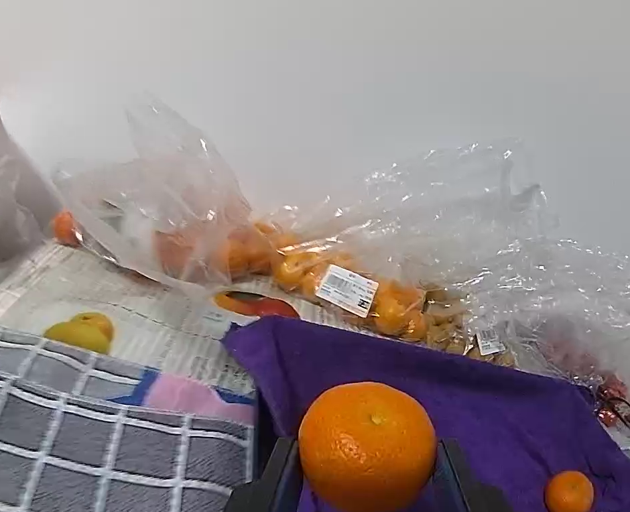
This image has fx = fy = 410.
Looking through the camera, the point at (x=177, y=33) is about 40.6 cm away.
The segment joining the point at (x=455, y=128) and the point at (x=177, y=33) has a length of 33.5 cm.
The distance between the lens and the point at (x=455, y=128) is 44.1 cm.
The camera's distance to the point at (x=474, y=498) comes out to 7.3 cm.
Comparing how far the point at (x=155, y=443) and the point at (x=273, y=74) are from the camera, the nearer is the point at (x=155, y=443).
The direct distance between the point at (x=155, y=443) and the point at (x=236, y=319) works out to 15.1 cm.
